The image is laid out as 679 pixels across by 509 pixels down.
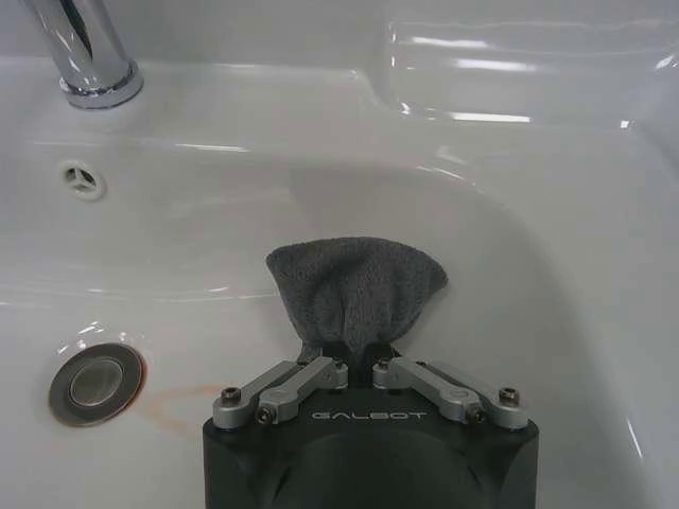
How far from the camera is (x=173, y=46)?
28.9cm

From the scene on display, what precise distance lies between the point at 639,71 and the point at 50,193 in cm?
38.8

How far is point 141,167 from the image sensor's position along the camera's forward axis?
24.9cm

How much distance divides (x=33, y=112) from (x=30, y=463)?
222 millimetres

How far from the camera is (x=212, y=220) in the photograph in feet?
0.895

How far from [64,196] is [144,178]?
0.059 meters

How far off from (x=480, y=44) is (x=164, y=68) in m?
0.217

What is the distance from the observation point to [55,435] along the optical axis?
0.877 feet

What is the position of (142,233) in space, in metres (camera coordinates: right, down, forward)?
(-0.131, -0.016, 0.283)

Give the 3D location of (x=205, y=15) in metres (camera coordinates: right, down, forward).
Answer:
(-0.086, -0.162, 0.276)

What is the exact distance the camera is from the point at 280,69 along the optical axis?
0.974 ft

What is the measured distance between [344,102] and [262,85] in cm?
5.8

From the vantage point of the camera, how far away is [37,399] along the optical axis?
0.280m

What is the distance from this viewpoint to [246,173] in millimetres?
248

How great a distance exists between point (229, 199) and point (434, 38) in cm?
17.2

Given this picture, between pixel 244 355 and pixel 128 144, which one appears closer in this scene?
pixel 128 144

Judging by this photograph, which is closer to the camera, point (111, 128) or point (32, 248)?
point (111, 128)

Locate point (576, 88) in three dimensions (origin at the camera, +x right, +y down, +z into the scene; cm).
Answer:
(16.2, -11.3, 27.4)

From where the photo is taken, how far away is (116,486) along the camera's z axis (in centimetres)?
25.0

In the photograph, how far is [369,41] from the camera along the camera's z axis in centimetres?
28.0
